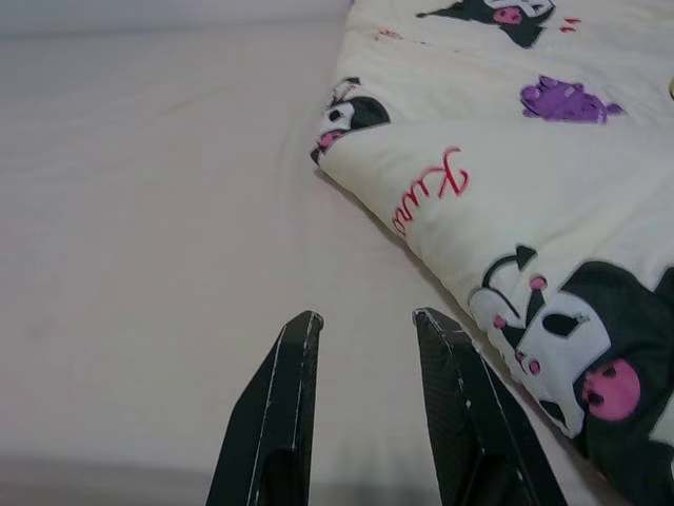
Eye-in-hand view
> depth of the spot at pixel (213, 273)
(in centimeters)
49.9 cm, roughly.
> the depth at the spot at pixel (118, 80)? (in centimeters)
Roughly 85.4 cm from the viewpoint.
> The spot at pixel (213, 273) from the spot at pixel (457, 242), distance? (in centimeters)
roughly 28.1 cm
> Is the spot at pixel (371, 480) out past 80 cm from the camera?
Nope.
